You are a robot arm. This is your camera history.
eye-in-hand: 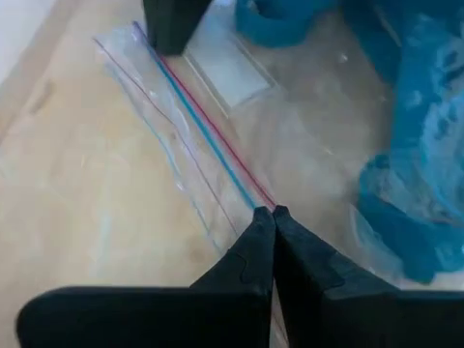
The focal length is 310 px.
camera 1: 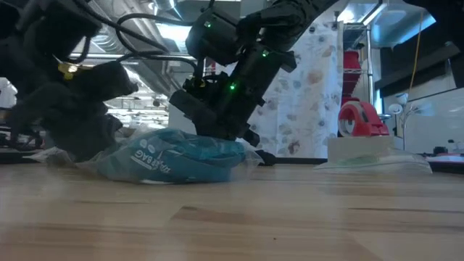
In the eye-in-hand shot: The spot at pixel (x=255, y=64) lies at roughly 17 cm from the camera.
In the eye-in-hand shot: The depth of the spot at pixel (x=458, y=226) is 11 cm.
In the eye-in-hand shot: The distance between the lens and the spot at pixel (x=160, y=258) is 13 cm.
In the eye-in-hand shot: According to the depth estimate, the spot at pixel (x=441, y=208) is 11 cm from the camera.
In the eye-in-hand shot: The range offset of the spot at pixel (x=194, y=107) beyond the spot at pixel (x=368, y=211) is 3 cm.
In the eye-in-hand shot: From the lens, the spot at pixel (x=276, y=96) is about 16 cm away.
